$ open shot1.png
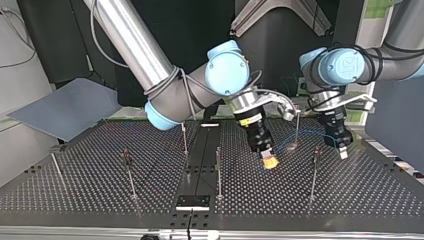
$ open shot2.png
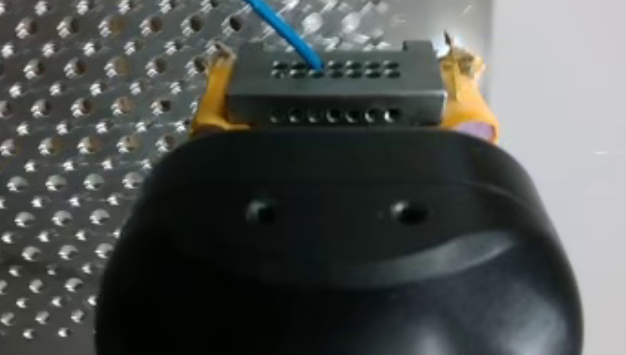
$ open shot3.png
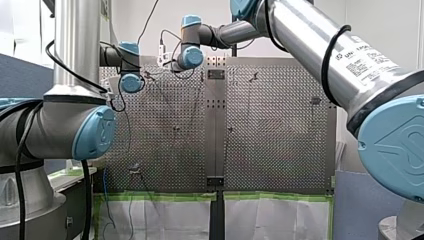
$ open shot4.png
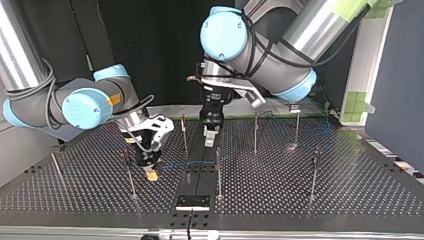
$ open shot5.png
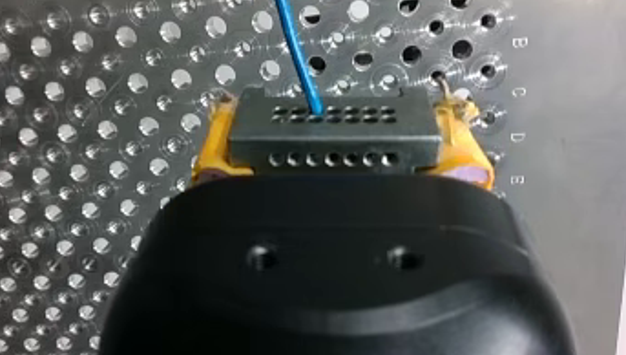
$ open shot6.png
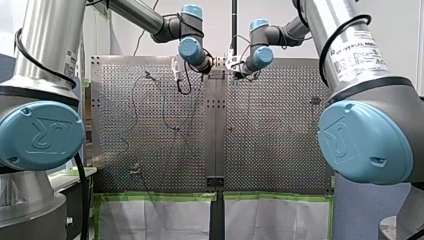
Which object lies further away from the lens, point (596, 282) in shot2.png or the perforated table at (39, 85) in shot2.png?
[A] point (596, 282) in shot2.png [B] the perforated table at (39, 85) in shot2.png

A

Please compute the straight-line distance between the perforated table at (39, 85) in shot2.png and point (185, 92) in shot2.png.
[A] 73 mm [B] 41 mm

A

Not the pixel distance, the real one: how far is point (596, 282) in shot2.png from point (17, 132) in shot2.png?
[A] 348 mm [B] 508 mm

A

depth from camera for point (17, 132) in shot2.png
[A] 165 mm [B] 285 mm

B

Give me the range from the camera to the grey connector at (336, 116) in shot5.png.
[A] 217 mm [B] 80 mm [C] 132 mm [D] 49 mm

C

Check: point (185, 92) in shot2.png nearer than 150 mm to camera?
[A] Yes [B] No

B

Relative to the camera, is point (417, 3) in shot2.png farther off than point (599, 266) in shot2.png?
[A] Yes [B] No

B

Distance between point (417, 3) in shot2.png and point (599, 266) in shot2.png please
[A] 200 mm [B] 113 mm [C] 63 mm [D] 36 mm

A

